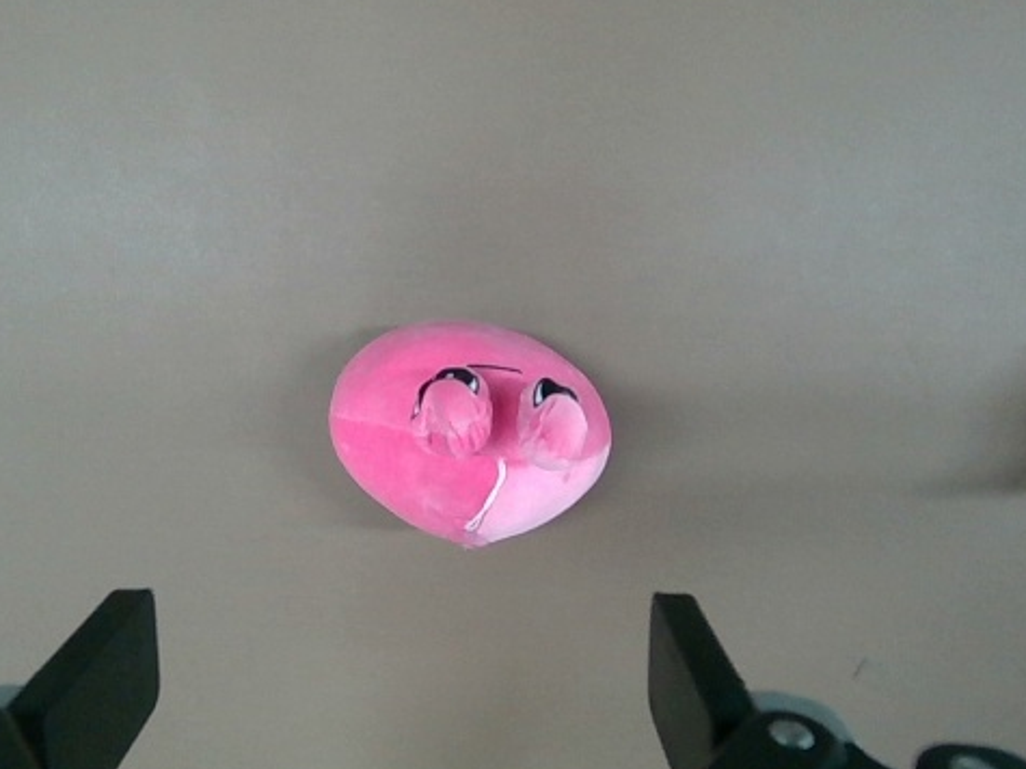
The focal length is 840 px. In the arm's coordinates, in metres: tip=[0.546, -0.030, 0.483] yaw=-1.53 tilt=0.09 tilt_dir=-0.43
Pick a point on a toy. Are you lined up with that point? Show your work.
Toy: pixel (465, 424)
Going straight down, the gripper lands at: (416, 433)
Offset right in the picture ≈ 0.027 m
Offset up in the picture ≈ 0.007 m
Picture right, in the arm's axes = (cos(yaw), sin(yaw)) = (cos(-1.53), sin(-1.53)) = (0.041, -0.999)
Picture up, in the arm's axes = (-sin(yaw), cos(yaw)) = (0.999, 0.041)
Move = offset right * picture right + offset up * picture up = 0.027 * (0.041, -0.999) + 0.007 * (0.999, 0.041) = (0.008, -0.027) m
Goal = tip + move = (0.546, -0.030) + (0.008, -0.027) = (0.554, -0.057) m
Distance to move = sqrt(0.008^2 + (-0.027)^2) = 0.028 m
Lined up (within 0.02 m)? 0.028 >= 0.02, so no
